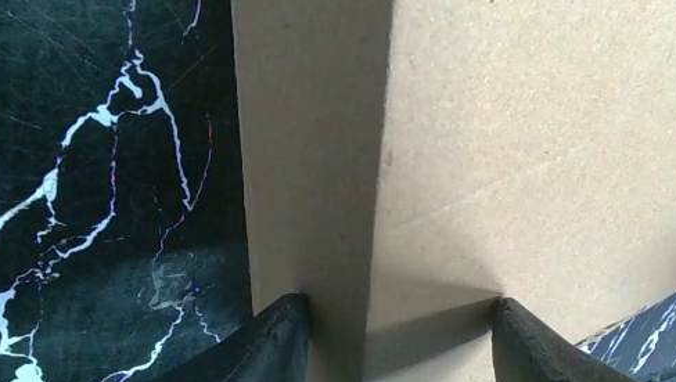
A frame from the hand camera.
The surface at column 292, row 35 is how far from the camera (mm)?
Approximately 113 mm.
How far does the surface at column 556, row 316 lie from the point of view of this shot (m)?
It's roughly 0.162 m from the lens.
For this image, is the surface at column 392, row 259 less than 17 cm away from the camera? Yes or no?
yes
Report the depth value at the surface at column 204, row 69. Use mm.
141 mm from the camera.
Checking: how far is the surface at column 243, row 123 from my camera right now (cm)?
About 14.3 cm from the camera.
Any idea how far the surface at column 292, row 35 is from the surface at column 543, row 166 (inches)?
It's about 2.2 in.
